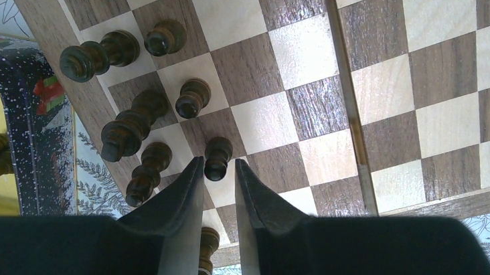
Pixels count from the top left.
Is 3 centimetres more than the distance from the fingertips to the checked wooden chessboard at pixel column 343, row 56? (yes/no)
no

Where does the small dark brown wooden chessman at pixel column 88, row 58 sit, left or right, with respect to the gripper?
left

